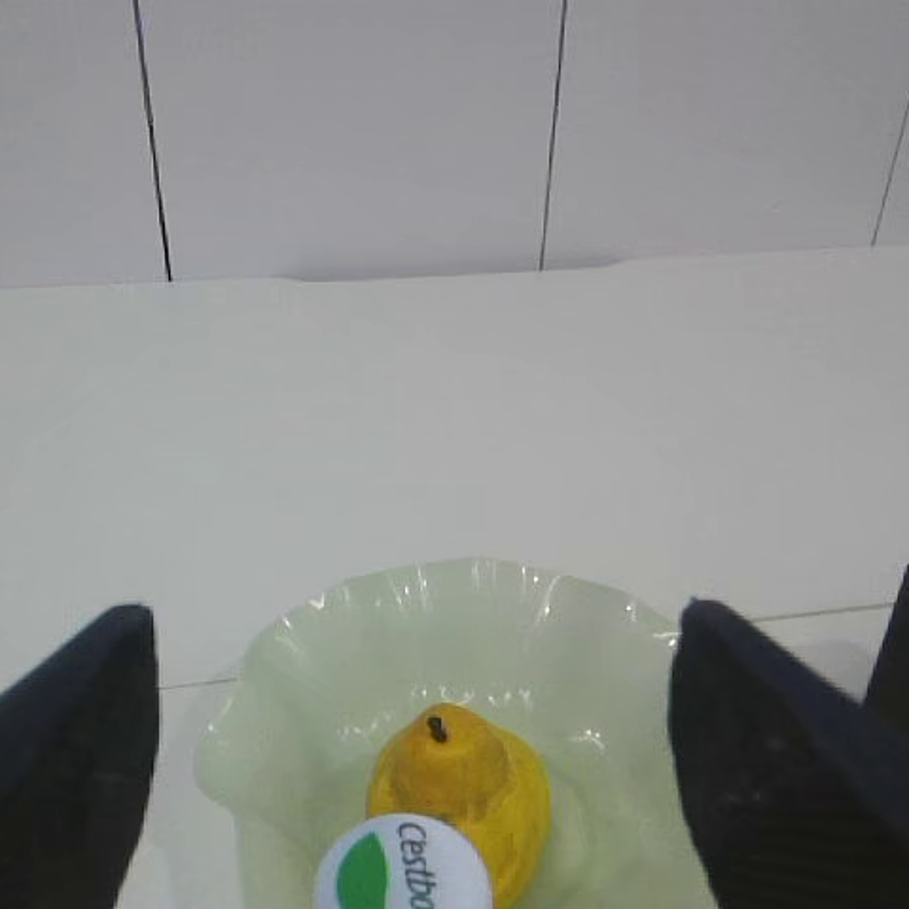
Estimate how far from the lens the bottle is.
16.7 cm.
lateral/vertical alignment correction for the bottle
Left 0.2 cm and down 6.0 cm.
